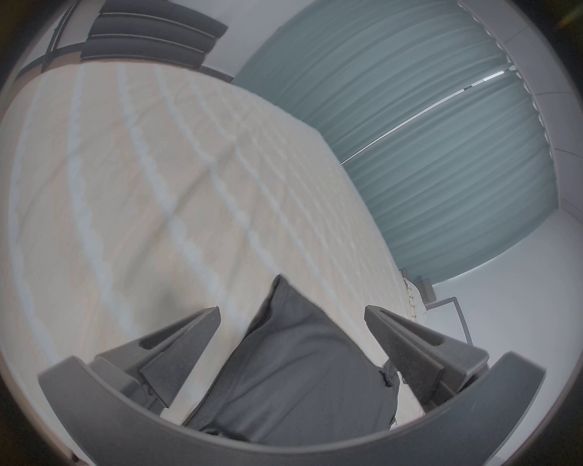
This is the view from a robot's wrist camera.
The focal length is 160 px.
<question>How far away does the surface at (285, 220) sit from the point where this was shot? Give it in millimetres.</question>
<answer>263</answer>
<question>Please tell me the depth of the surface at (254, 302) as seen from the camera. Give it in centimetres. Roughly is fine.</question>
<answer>16</answer>
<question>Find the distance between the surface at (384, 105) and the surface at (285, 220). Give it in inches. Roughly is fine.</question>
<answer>62</answer>
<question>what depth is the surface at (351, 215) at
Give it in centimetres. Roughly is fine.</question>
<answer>61</answer>
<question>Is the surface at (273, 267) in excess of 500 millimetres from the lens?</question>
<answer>nope</answer>
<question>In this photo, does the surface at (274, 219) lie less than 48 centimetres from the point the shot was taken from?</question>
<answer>yep</answer>
